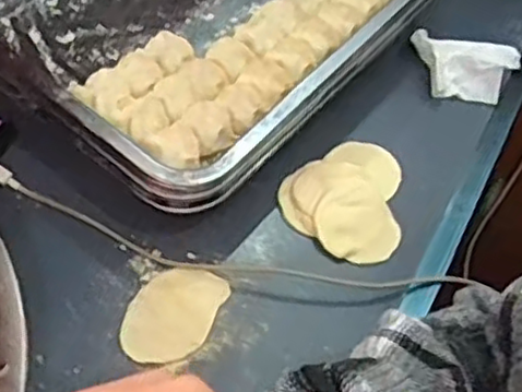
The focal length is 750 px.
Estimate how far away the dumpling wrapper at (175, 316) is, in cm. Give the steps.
Edges: (122, 349), (229, 283)
Actual size ≈ 8.3 cm
Size in the image = √((229 − 122)² + (349 − 283)²) = 126 px
Depth = focal length × actual size ÷ size in the image = 750 × 8.3 ÷ 126 = 49.4 cm
